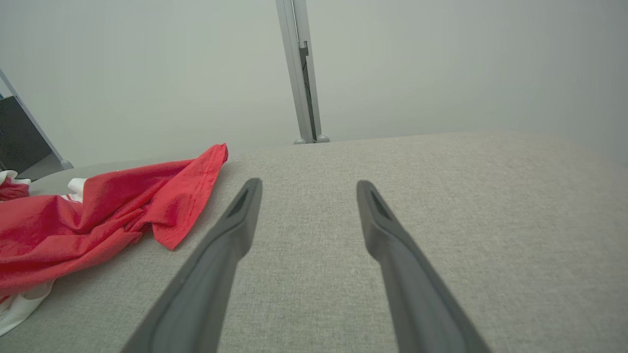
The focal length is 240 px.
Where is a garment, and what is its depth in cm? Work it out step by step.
Position in the image: (64, 234)
Edges: (99, 175), (121, 250)
Size in the image = sqrt((121 - 99)^2 + (250 - 175)^2) = 78 px
Real size: about 7.7 cm
Depth = focal length * real size / size in the image = 240 * 7.7 / 78 = 23.7 cm
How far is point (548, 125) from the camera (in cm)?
59.9
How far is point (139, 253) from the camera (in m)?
0.23
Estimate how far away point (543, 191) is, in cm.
23.6
